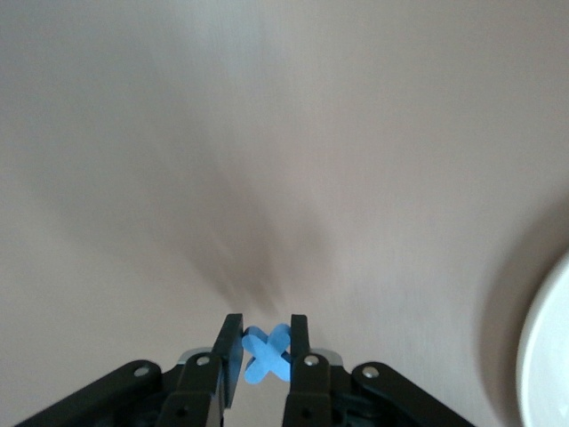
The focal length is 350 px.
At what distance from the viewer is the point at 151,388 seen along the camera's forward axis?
10.6cm

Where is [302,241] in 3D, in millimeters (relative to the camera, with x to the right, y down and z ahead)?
(9, 14, 194)

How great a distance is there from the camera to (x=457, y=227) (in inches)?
7.51

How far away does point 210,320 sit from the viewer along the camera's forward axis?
199 mm

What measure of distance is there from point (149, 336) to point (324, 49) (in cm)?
18.9

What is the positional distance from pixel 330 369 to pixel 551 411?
6.16 inches

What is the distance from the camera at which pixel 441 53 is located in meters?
0.18

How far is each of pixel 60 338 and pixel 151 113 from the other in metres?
0.14

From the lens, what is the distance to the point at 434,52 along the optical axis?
18.2 centimetres

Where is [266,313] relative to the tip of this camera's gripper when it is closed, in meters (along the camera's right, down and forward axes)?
(-0.002, -0.007, 0.034)

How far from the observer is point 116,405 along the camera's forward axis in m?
0.10

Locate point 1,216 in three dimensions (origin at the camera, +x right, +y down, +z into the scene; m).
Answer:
(-0.164, 0.000, 0.196)

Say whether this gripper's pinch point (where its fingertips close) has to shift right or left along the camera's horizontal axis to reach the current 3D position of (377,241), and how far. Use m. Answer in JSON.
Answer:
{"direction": "right", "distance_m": 0.061}

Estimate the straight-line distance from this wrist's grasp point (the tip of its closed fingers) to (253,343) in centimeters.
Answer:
1.4

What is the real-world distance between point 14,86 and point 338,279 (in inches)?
8.23

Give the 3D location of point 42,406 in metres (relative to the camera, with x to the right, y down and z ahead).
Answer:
(-0.148, 0.115, 0.207)

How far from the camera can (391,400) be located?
9.6 cm

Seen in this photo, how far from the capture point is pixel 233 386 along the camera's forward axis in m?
0.13

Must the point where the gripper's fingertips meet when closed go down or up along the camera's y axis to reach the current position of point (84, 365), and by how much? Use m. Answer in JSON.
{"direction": "down", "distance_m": 0.026}

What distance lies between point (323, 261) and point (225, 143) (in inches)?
3.35

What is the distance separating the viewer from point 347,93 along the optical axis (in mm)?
185

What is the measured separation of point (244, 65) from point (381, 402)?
16.8cm
